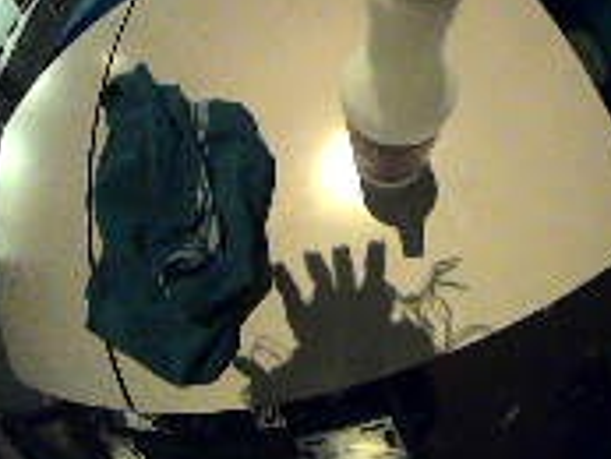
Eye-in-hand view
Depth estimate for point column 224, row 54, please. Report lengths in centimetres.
36.2 cm.
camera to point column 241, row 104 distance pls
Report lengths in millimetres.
306 mm.
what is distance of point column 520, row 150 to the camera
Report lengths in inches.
9.4 in.
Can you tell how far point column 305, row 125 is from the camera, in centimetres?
31.1 cm.
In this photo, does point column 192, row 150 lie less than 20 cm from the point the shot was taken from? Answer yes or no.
No.
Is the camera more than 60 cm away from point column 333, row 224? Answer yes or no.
No.
